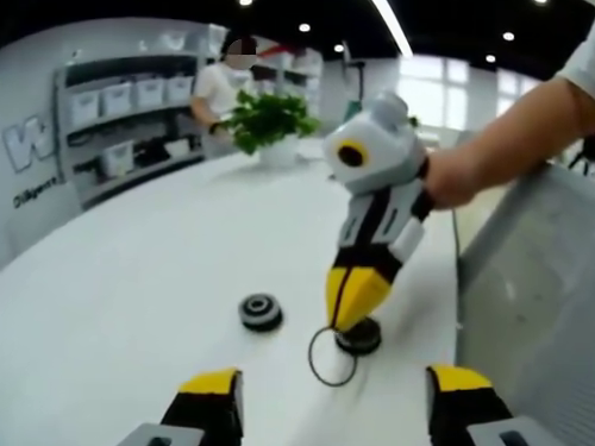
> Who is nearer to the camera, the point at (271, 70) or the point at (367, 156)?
I'd say the point at (367, 156).
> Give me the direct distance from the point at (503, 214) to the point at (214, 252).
Looks like 16.7 in.
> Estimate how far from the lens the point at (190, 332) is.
It's about 9.1 in away.
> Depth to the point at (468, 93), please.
Looks like 139.2 in.
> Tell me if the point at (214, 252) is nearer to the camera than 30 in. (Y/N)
Y
